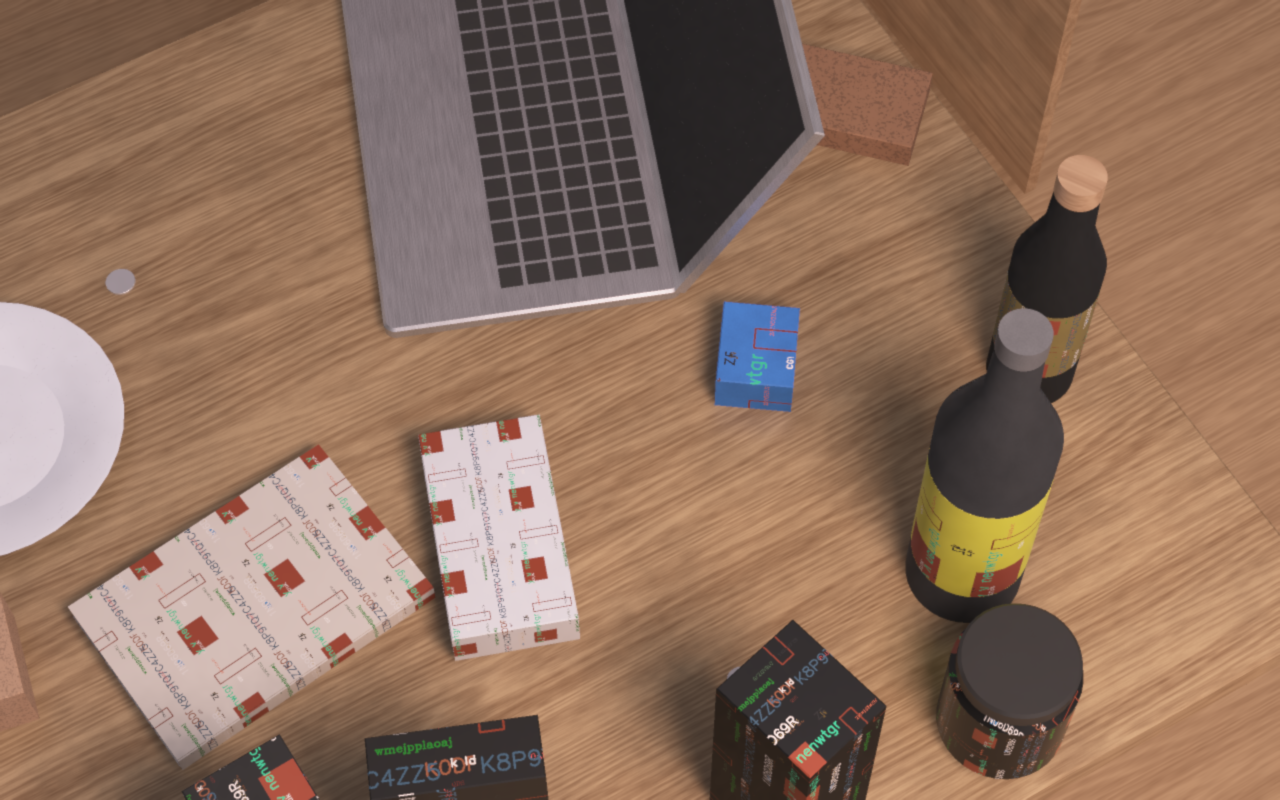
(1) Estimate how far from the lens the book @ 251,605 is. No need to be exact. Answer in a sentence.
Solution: It's roughly 5 feet from the lens.
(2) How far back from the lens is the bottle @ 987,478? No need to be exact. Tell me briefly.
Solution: 4 feet, roughly.
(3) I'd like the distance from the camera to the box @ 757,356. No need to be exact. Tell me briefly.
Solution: Somewhere near 5 feet.
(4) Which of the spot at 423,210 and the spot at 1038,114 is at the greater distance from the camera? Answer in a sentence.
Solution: The farther one is the spot at 1038,114.
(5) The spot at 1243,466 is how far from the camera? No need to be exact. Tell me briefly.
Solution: Around 8 feet.
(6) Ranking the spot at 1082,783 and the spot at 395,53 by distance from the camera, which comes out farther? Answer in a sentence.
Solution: That would be the spot at 1082,783.
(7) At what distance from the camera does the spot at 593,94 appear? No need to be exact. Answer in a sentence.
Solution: I'd estimate 6 feet.
